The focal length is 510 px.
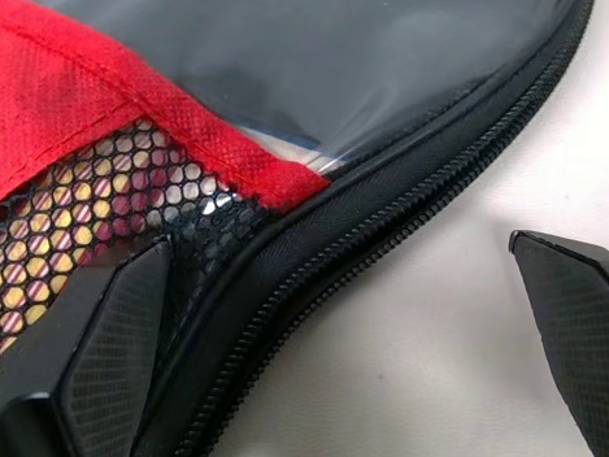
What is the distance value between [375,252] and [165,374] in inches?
1.81

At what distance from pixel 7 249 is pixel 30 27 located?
5.5 centimetres

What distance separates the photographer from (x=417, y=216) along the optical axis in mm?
102

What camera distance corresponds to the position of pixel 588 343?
0.261 ft

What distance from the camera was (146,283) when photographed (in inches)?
3.23

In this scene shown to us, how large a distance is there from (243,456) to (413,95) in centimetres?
8.1

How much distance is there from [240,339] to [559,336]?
5.6 centimetres

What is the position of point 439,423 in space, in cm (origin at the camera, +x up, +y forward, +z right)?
(-3.9, 10.3, 2.7)

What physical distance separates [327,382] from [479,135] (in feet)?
0.198

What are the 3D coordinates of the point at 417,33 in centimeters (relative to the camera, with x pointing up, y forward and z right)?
(4.4, 11.4, 2.6)

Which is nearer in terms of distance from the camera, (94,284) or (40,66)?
(94,284)

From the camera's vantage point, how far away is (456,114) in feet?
0.336

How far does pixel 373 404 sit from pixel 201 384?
36 millimetres

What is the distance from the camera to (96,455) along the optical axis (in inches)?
2.58

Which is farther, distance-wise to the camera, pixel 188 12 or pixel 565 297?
pixel 188 12

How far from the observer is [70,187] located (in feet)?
0.327

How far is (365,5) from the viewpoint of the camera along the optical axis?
118 millimetres

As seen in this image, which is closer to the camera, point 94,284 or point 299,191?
point 94,284

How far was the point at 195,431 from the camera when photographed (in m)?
0.090

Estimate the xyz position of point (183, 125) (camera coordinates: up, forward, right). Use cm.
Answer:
(2.1, 10.2, -2.5)

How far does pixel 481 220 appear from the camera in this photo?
0.115 m
